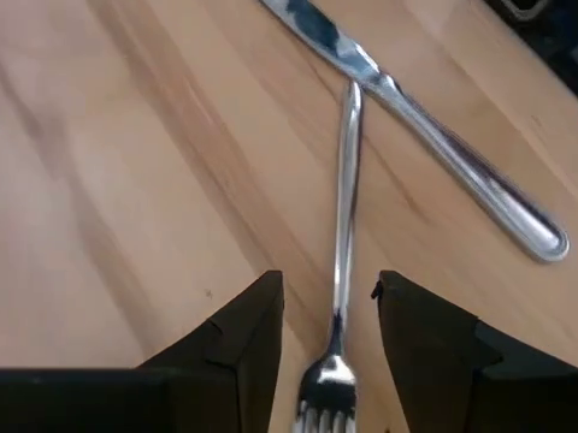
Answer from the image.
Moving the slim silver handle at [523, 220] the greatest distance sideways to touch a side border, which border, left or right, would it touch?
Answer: left
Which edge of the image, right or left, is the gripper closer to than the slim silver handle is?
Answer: left
